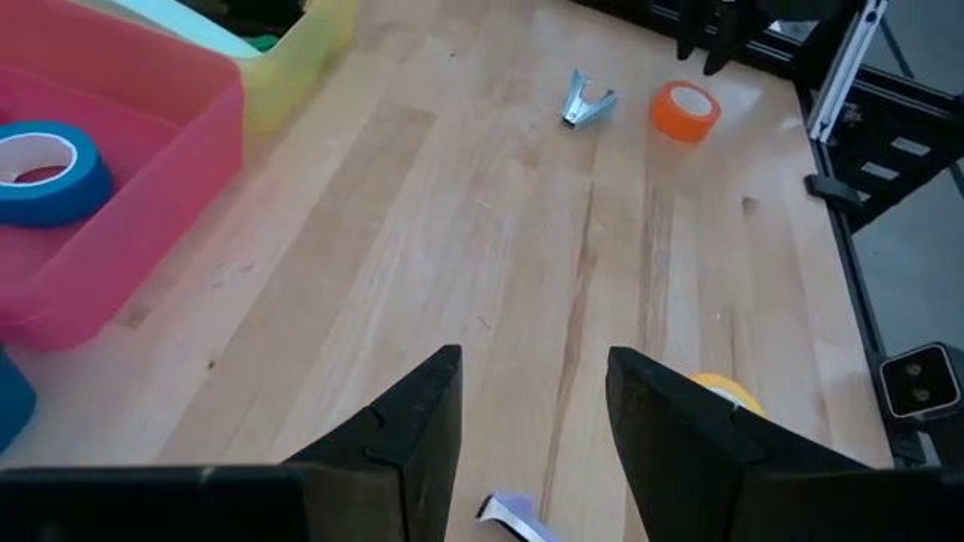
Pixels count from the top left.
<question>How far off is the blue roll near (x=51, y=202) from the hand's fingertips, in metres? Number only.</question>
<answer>0.301</answer>
